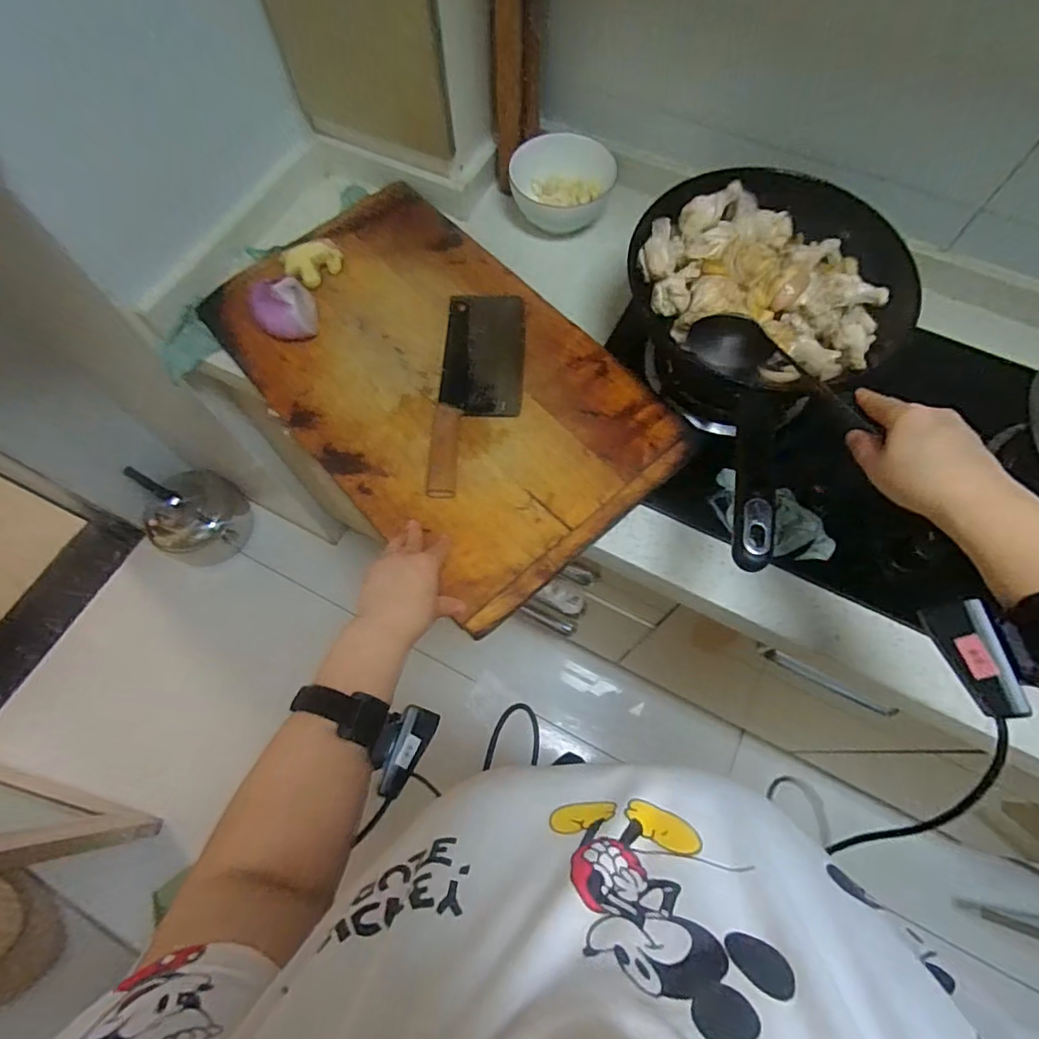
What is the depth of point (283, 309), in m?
0.676
